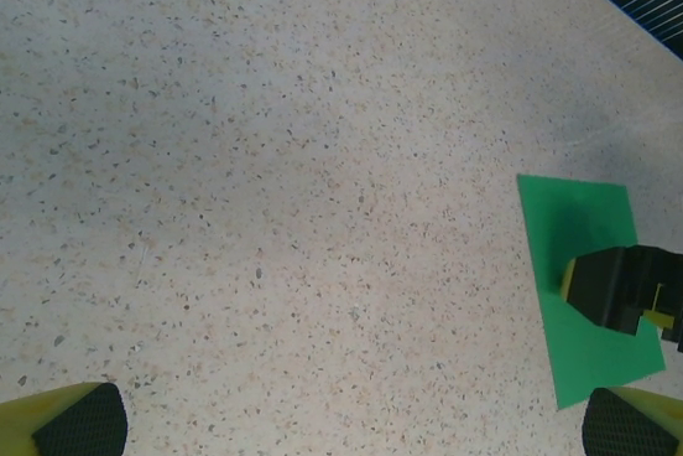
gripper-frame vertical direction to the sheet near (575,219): down
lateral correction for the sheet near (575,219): right 8.0 inches
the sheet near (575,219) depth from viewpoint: 17.4 inches
